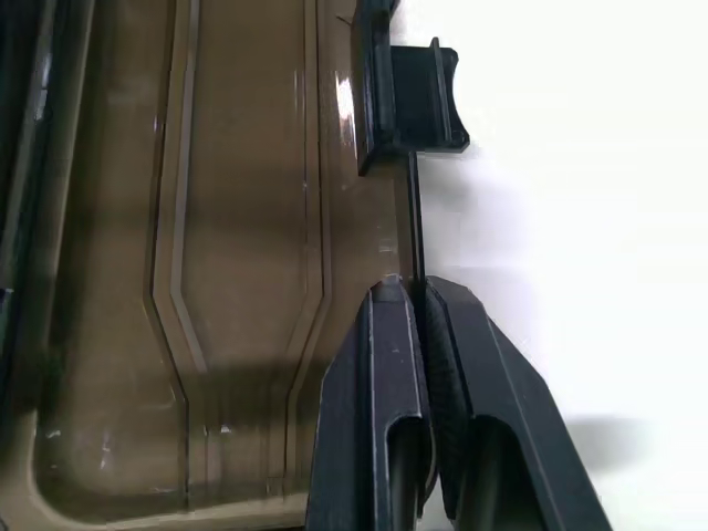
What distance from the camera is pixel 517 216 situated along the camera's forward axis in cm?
13.8

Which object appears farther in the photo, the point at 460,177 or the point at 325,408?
the point at 460,177

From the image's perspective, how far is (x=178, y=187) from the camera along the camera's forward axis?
0.106 m

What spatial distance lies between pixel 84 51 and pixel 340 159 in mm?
70

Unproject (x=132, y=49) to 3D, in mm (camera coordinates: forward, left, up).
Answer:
(113, 57, 57)

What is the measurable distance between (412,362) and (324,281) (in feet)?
0.137

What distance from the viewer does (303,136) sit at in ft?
0.381

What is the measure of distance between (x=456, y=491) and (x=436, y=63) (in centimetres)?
10.0

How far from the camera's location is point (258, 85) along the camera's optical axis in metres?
0.118

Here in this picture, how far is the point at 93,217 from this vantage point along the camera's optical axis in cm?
9.9

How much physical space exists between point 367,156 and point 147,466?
0.084 meters

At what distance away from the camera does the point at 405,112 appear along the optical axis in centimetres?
10.7

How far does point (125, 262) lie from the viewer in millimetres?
98

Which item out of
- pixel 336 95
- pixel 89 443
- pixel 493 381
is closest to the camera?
pixel 493 381

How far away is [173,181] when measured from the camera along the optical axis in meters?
0.106

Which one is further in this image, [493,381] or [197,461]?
[197,461]

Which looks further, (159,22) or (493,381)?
(159,22)

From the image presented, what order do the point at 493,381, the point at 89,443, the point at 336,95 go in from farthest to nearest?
the point at 336,95 > the point at 89,443 > the point at 493,381

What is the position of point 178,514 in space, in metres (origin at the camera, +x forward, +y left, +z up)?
(0.086, 0.034, -0.050)

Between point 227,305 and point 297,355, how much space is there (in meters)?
0.020

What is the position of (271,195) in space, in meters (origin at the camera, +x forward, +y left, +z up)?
(0.110, 0.019, 0.017)

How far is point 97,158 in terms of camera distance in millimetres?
104
